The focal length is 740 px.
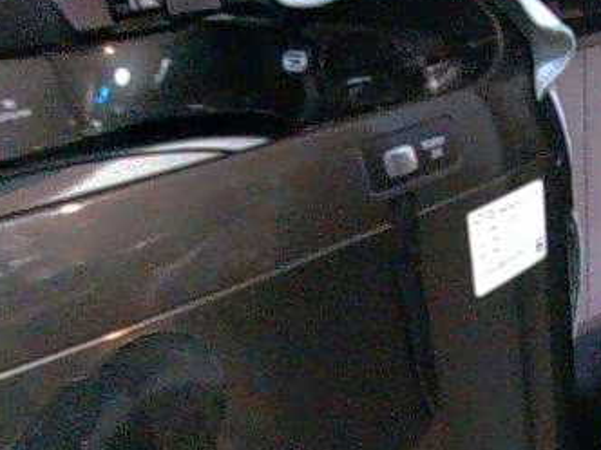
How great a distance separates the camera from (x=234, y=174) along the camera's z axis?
306 mm

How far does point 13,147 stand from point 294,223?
446mm

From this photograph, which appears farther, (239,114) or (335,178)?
(239,114)

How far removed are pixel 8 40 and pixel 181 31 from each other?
0.472 ft

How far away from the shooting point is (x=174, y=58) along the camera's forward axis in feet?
2.33

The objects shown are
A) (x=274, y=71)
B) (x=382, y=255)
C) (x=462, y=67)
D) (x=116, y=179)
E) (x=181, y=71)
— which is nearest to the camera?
(x=116, y=179)

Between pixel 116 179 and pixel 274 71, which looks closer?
pixel 116 179

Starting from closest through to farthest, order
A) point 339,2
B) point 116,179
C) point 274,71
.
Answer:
point 116,179
point 339,2
point 274,71

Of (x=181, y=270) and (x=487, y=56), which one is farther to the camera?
(x=487, y=56)

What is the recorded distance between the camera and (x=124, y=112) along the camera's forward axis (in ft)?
2.34

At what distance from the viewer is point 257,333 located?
32.4cm

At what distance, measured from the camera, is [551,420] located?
0.46 meters

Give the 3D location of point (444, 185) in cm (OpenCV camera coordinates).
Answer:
(7.1, -1.9, 36.2)

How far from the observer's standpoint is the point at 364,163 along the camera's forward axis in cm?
33.5

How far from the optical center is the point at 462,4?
1.392 feet

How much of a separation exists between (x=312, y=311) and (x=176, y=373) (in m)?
0.25

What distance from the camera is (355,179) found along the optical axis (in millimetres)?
333

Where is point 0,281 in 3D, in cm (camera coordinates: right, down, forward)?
(-10.4, 2.1, 27.2)

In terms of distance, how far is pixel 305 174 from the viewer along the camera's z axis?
320mm

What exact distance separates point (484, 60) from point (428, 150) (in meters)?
0.08

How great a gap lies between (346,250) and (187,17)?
17.24 inches

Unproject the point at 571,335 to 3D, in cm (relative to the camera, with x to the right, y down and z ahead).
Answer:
(17.6, 7.2, 45.9)

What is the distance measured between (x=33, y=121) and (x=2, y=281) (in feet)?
1.47
